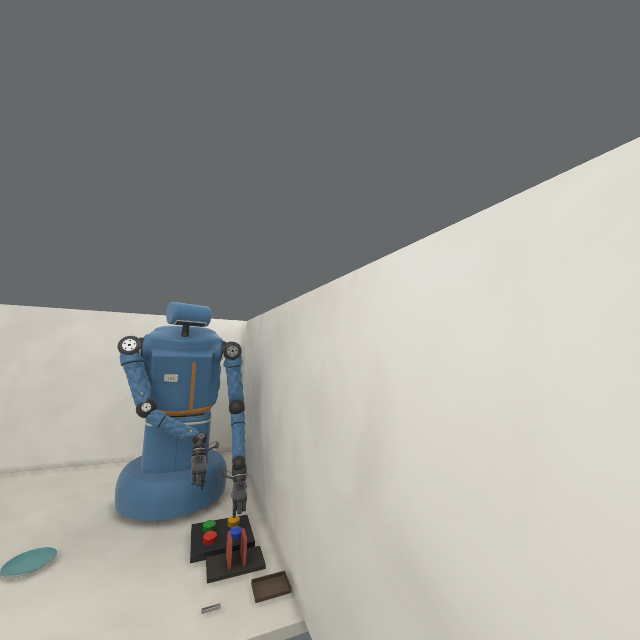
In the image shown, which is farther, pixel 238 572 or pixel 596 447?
pixel 238 572

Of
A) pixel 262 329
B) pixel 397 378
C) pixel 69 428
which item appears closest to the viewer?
pixel 397 378

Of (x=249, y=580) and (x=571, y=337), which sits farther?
(x=249, y=580)

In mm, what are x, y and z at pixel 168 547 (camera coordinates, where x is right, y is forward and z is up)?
(-657, 1272, -987)

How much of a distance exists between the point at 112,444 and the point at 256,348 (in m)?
1.29

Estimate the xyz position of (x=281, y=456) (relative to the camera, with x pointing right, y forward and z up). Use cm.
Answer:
(-17.3, 131.9, -61.4)

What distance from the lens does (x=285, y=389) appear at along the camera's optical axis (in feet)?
4.38

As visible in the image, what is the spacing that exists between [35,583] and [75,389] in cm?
132.9

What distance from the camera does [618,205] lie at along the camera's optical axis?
0.30 m

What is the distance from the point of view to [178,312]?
1.47 m

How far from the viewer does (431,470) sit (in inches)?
19.73

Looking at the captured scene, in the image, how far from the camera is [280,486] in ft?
4.27

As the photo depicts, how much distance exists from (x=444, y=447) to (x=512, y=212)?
1.210ft

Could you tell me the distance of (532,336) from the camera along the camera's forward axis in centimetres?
36.5

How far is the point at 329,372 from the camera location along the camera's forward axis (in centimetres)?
91.1

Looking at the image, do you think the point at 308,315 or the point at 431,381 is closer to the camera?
the point at 431,381

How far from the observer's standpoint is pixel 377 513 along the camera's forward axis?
2.076ft

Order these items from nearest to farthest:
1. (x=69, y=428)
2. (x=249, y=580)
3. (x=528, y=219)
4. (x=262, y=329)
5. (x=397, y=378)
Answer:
(x=528, y=219)
(x=397, y=378)
(x=249, y=580)
(x=262, y=329)
(x=69, y=428)

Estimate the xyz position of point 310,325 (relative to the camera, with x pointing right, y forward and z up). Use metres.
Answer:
(-0.036, 1.096, -0.021)

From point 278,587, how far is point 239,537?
30.1cm

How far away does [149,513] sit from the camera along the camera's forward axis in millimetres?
1425

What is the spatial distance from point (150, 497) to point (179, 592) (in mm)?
520

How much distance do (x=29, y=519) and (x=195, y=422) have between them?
0.86 metres
